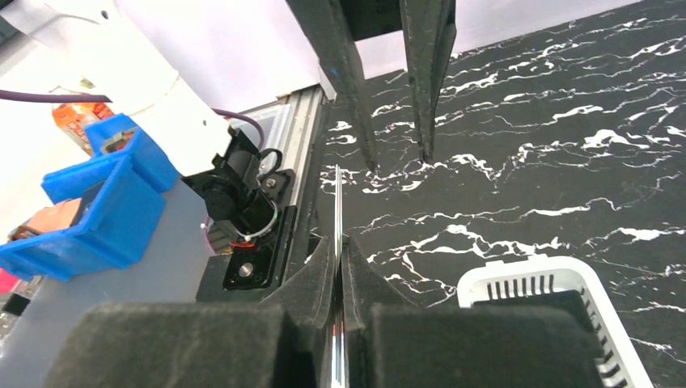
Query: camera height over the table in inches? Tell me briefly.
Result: The camera is at 13.5 inches.
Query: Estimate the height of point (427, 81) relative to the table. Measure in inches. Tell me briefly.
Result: It's 10.1 inches up.
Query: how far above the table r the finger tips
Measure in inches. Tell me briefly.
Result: The tips are 8.9 inches up.
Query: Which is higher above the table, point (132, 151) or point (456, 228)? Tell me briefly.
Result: It's point (132, 151).
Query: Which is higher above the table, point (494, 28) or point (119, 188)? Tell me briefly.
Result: Point (119, 188) is higher.
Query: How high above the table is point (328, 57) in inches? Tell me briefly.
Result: It's 10.9 inches up.
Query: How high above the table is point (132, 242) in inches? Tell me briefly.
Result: Its height is 1.0 inches.
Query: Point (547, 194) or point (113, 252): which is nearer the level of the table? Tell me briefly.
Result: It's point (547, 194).
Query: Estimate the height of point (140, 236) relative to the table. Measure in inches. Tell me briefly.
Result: It's 0.7 inches up.
